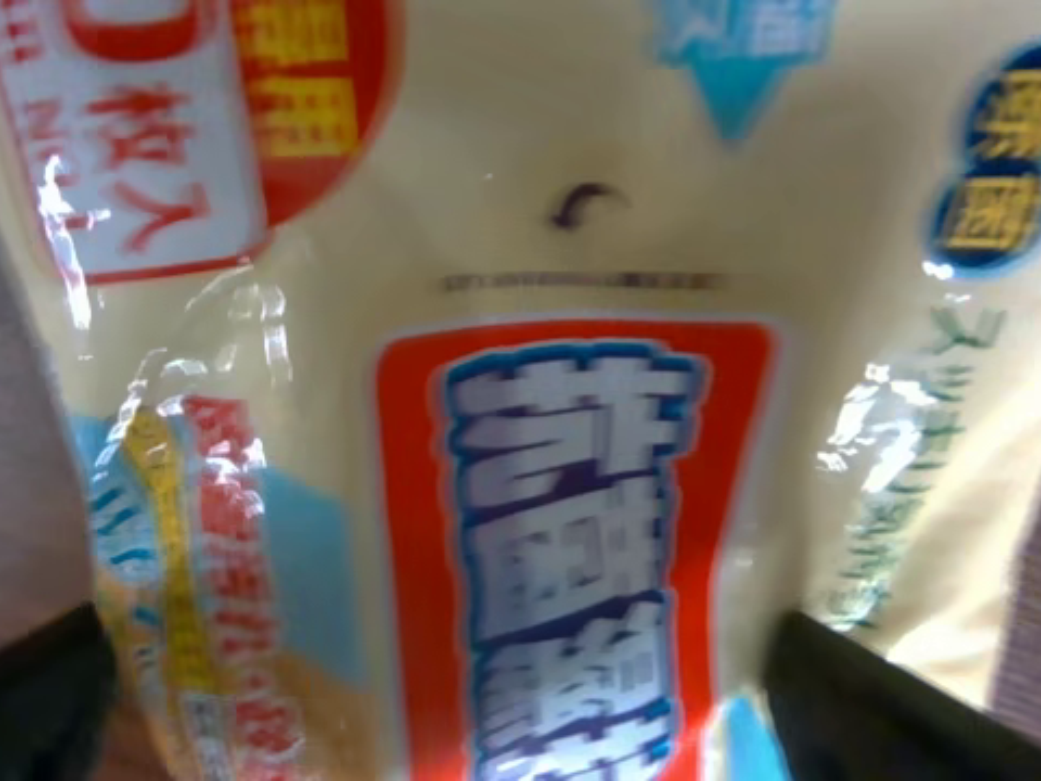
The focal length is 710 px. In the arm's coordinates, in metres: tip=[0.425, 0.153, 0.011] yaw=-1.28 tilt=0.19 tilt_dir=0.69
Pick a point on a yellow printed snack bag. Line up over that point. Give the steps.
Yellow printed snack bag: pixel (692, 246)
Going straight down, the gripper lands at: (436, 646)
Gap right in the picture: about 0.032 m
Gap up in the picture: about 0.053 m
Picture right, in the arm's axes = (cos(yaw), sin(yaw)) = (cos(-1.28), sin(-1.28)) = (0.287, -0.958)
Picture up, in the arm's axes = (-sin(yaw), cos(yaw)) = (0.958, 0.287)
Move = gap right * picture right + gap up * picture up = 0.032 * (0.287, -0.958) + 0.053 * (0.958, 0.287) = (0.060, -0.015) m
New position = tip + move = (0.425, 0.153) + (0.060, -0.015) = (0.485, 0.138) m
Length of the move = sqrt(0.060^2 + (-0.015)^2) = 0.062 m
Lined up before the move (within 0.02 m)? 0.062 >= 0.02, so no
